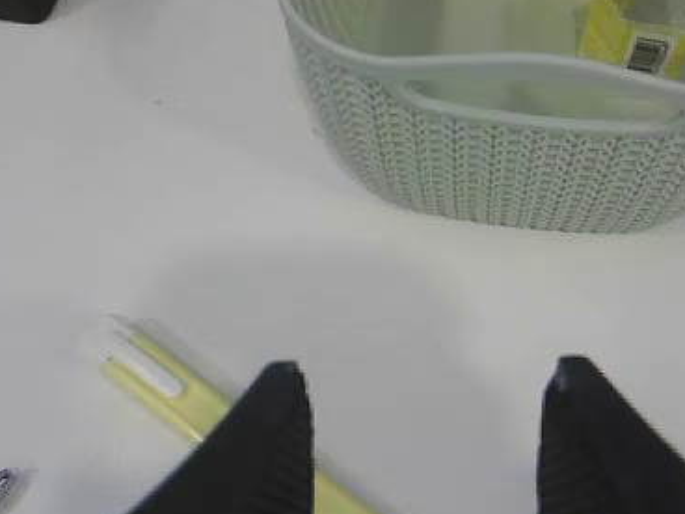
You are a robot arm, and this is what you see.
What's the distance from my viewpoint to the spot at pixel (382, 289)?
Somewhere near 11.7 inches.
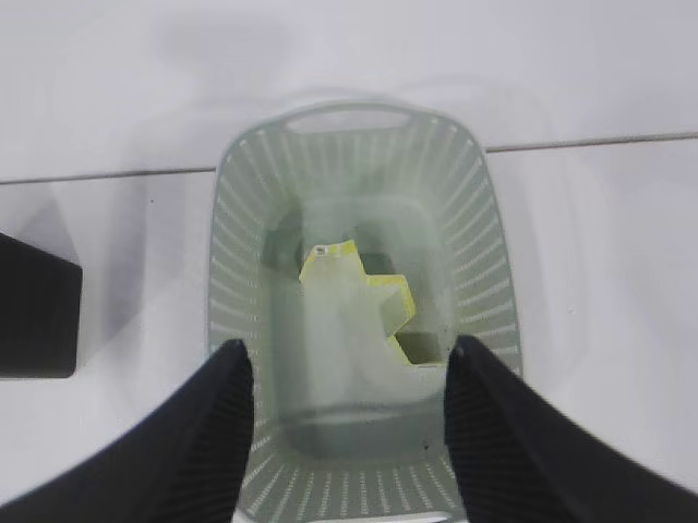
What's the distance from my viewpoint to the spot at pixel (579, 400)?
Somewhere near 13.8 inches.
